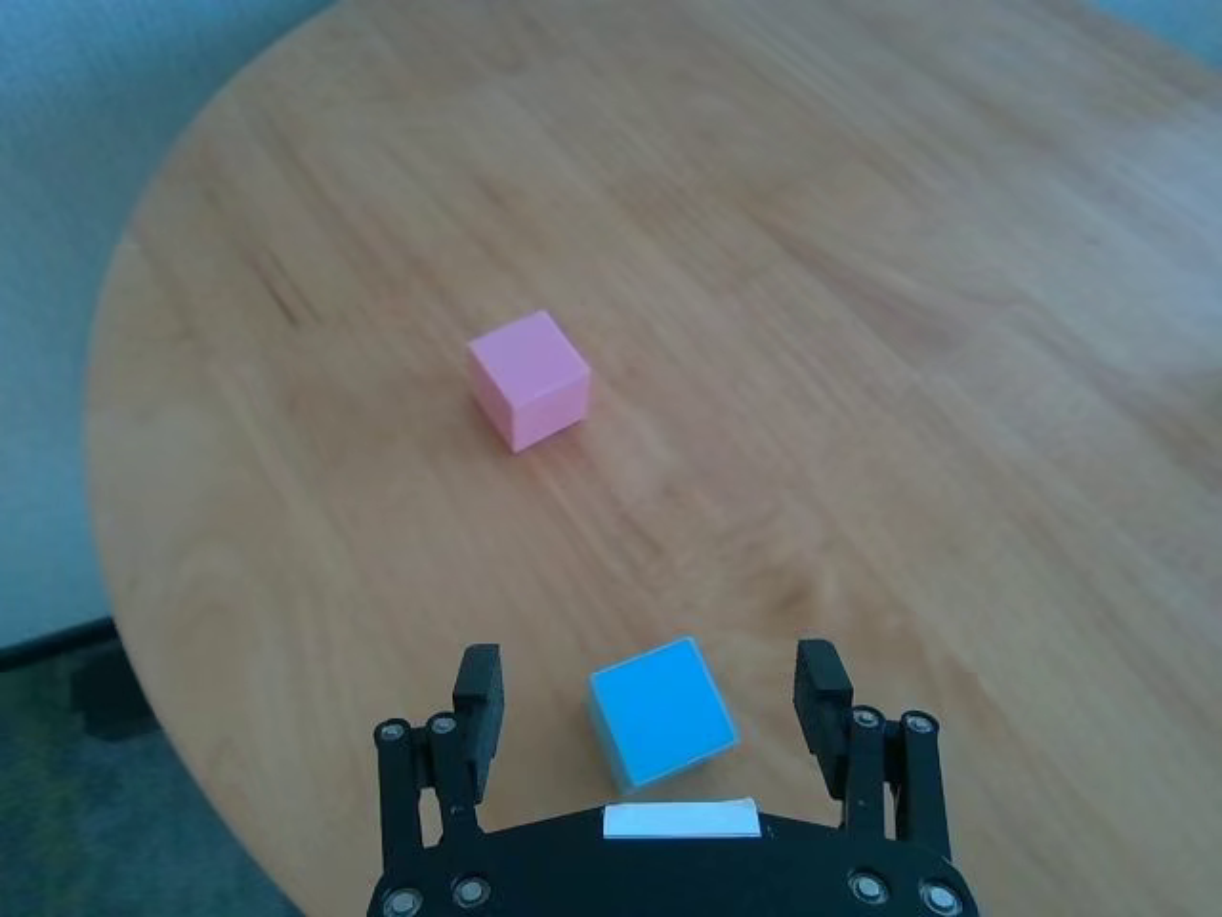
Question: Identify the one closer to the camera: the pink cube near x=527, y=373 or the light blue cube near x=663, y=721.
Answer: light blue cube

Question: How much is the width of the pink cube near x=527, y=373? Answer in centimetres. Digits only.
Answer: 4.0

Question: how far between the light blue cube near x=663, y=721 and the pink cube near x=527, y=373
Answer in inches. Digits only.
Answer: 4.6

